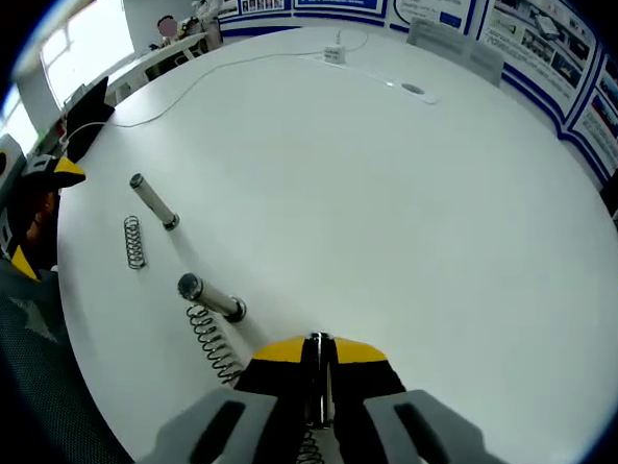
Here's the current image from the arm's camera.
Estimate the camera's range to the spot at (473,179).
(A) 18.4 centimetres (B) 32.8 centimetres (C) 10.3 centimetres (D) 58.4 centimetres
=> A
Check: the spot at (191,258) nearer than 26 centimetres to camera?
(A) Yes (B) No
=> A
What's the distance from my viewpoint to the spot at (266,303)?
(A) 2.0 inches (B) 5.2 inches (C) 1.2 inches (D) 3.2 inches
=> B
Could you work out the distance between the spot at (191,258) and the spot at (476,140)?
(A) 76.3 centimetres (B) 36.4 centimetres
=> B
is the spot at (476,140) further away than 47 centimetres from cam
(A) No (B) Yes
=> A
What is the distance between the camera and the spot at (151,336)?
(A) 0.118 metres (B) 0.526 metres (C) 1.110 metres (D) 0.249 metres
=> A
